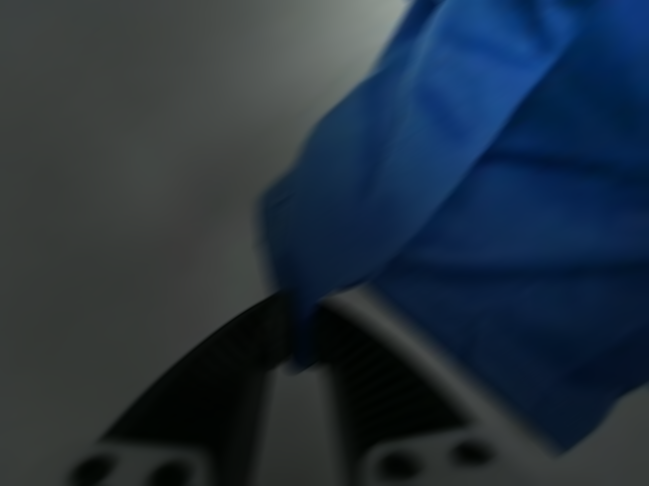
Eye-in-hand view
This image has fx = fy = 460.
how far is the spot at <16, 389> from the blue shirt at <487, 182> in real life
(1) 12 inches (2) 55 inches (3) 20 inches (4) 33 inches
1
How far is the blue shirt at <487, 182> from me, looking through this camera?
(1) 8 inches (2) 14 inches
1
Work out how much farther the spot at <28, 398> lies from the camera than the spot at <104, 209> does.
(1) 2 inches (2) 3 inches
1
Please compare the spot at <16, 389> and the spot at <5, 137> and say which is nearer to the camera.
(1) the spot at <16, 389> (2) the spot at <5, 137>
2
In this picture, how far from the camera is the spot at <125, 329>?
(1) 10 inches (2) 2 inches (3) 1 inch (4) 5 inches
1
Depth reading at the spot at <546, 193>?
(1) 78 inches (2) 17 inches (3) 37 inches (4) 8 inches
4
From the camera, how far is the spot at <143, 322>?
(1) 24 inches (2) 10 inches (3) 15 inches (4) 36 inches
2
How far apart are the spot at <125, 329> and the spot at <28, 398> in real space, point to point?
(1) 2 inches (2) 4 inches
2
